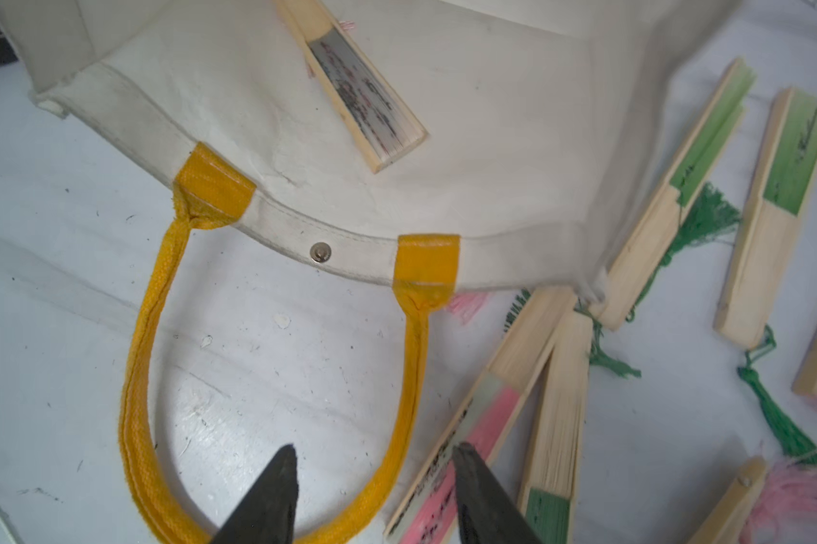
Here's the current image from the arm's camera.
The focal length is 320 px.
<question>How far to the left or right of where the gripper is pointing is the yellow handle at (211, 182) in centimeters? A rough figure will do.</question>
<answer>left by 10 cm</answer>
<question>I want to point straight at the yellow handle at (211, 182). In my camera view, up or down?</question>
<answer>up</answer>
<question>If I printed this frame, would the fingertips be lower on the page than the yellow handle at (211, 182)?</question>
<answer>yes</answer>
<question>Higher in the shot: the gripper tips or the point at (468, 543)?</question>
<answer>the gripper tips</answer>
